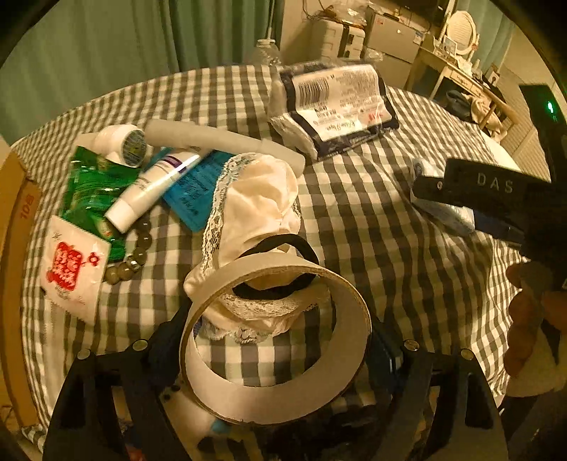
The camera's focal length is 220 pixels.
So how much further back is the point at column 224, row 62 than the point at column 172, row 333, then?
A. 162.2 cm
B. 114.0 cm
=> B
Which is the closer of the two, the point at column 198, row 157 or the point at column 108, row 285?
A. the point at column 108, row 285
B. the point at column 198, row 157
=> A
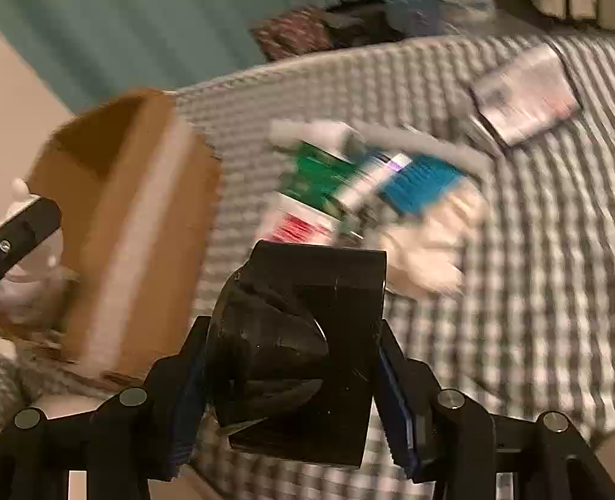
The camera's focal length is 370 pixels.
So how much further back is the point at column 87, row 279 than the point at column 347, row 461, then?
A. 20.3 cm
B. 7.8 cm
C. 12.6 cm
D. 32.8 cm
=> C
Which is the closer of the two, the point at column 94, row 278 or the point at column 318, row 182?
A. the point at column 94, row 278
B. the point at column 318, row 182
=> A
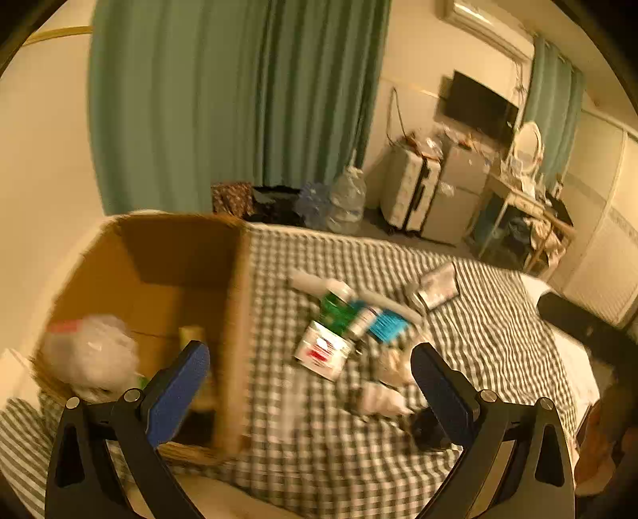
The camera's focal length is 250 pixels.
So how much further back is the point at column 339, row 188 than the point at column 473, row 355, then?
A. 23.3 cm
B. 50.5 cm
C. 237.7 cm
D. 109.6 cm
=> D
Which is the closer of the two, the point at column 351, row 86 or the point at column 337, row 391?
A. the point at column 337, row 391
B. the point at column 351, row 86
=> A
